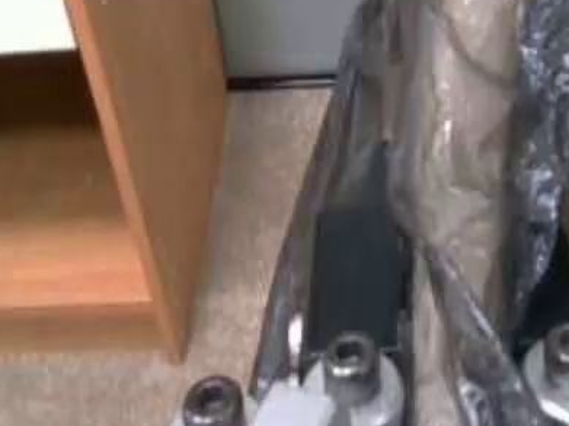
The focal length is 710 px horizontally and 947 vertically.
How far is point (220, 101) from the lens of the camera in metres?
0.881

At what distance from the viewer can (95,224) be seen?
29.13 inches

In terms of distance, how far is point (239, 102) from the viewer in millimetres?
926

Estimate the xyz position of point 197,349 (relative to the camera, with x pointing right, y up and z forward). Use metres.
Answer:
(-0.083, -0.100, 0.724)

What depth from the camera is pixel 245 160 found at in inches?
34.05

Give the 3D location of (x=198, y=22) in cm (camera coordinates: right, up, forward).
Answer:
(-9.0, 15.5, 77.9)

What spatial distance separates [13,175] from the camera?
0.799m

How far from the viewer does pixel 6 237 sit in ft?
2.446

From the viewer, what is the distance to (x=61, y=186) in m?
0.777

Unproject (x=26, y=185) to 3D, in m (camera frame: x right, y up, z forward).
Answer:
(-0.268, 0.023, 0.787)

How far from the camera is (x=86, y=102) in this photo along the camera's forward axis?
2.800 feet

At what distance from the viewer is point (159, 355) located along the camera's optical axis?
725 millimetres

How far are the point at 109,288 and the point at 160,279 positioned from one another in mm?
65
